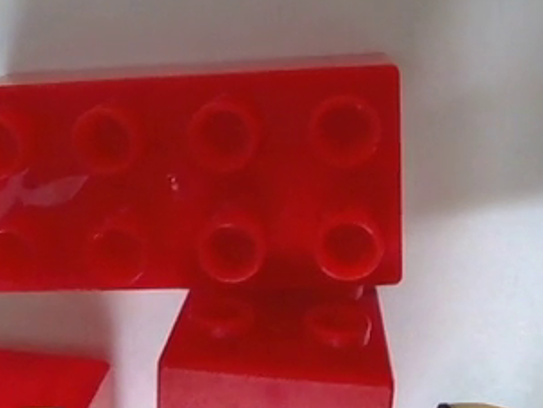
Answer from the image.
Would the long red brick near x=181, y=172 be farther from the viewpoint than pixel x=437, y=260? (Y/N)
N
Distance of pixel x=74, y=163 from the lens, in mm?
96mm
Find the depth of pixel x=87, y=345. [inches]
5.1in
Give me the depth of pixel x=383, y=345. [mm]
100mm
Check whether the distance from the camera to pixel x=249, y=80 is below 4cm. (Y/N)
N
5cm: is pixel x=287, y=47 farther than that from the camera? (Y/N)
Y
